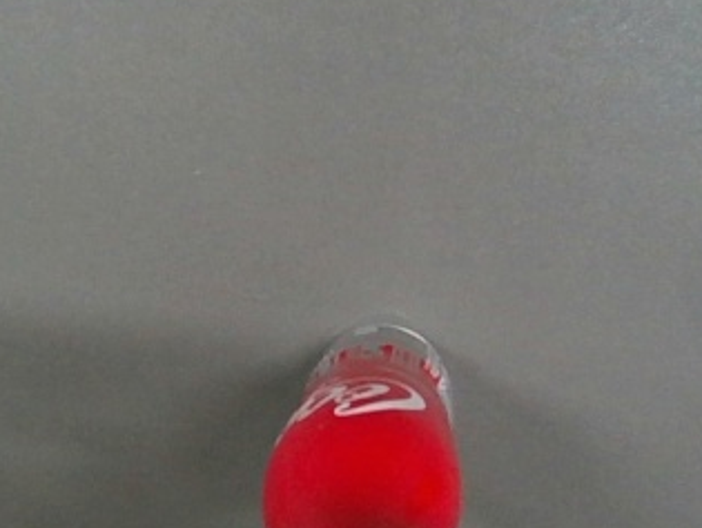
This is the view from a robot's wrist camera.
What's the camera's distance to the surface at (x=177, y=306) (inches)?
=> about 12.9 in
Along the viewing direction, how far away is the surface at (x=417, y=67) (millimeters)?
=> about 312 mm
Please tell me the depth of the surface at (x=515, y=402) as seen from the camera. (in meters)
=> about 0.325 m
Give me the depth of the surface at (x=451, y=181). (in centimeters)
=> about 31.6 cm
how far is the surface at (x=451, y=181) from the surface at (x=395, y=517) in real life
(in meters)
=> about 0.161 m
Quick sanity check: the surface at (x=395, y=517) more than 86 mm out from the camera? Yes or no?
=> yes
